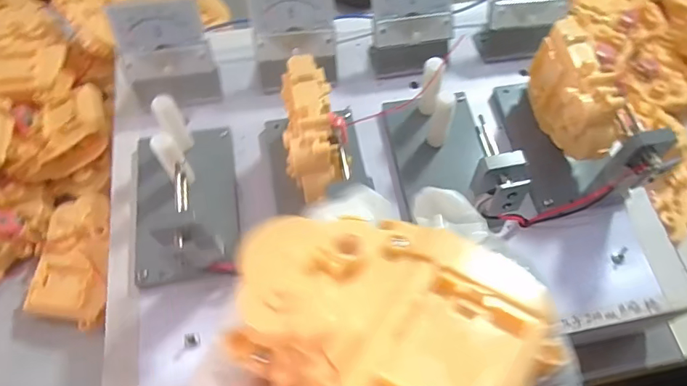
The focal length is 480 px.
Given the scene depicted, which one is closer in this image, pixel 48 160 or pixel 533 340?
pixel 533 340

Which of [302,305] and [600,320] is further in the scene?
[600,320]

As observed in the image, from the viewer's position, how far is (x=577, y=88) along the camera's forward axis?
0.312 metres

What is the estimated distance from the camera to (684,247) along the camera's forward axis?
16.13 inches

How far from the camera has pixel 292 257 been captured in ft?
0.494

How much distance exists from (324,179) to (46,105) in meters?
0.270

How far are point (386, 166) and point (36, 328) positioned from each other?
29.9cm

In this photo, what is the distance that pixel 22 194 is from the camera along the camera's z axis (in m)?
0.404

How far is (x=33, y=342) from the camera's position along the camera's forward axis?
1.246 ft

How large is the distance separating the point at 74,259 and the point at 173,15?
0.647 feet

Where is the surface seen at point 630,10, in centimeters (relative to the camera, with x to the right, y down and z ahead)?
(30.7, -19.4, 50.2)

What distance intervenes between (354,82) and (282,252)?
28.9cm

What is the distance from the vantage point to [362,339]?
13.8 centimetres

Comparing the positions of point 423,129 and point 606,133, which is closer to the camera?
point 606,133

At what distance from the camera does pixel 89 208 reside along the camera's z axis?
392 millimetres

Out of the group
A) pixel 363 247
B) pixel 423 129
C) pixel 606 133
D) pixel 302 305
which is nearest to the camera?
pixel 302 305

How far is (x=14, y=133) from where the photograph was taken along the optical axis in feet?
1.311

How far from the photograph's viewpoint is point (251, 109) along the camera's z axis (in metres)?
0.400

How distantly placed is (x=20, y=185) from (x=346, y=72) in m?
0.278

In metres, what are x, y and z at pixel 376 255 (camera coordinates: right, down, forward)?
(0.011, 0.021, 0.161)

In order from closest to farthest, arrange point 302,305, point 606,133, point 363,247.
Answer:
point 302,305, point 363,247, point 606,133

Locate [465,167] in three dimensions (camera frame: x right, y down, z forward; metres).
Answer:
(0.093, -0.019, 0.359)

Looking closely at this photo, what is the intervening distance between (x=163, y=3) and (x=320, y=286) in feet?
0.947
